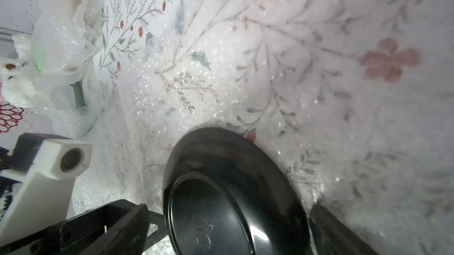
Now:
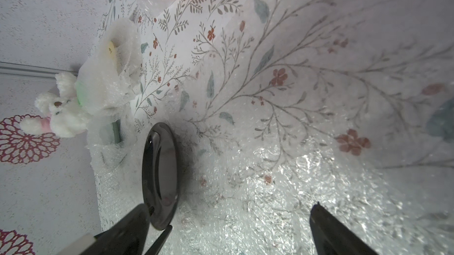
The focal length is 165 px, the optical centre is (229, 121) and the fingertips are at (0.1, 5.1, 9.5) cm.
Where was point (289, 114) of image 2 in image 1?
[285, 34]
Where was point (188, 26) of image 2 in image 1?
out of view
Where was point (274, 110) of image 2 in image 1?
[264, 33]
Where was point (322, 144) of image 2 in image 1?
[335, 72]
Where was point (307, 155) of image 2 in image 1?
[310, 93]
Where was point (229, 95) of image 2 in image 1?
[203, 25]
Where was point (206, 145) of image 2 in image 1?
[175, 102]
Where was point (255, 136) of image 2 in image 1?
[236, 77]
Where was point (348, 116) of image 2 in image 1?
[383, 17]
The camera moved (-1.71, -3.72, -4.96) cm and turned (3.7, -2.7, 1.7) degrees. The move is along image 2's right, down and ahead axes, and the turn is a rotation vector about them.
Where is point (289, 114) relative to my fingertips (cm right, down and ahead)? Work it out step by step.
In image 1: (285, 34)
Lens distortion: small
With the camera's turn undone = (285, 34) rotated by (-3.7, 2.7, -1.7) degrees = (289, 44)
Parallax in y = 44 - 114 = -70 px
Pixels from centre = 44 - 121 = -77 px
Depth = (focal length * move down - pixels from centre * move ahead) / parallax = (165 * (-3.72) - (-77) * (-4.96)) / (-70) = (-613.8 - 381.92) / (-70) = -995.72 / (-70) = 14.2 cm
Right of the camera = (x - centre x) * depth / focal length = (289 - 229) * 14.2 / 165 = 5.2 cm
Down from the camera = (y - centre y) * depth / focal length = (114 - 121) * 14.2 / 165 = -0.6 cm
From the fingertips = (right, down, depth) - fingertips = (5.2, -0.6, 14.2) - (0.1, 5.1, 9.5) = (5.1, -5.7, 4.7) cm
Between the fingers? no
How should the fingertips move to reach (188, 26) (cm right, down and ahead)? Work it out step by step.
In image 1: out of view, so can't triangulate
Depth by eye: about 23.3 cm
Right of the camera: about -5.8 cm
Down from the camera: about -12.5 cm
From the fingertips = (right, down, depth) - fingertips = (-5.8, -12.5, 23.3) - (0.1, 5.1, 9.5) = (-5.9, -17.6, 13.8) cm
Between the fingers? no
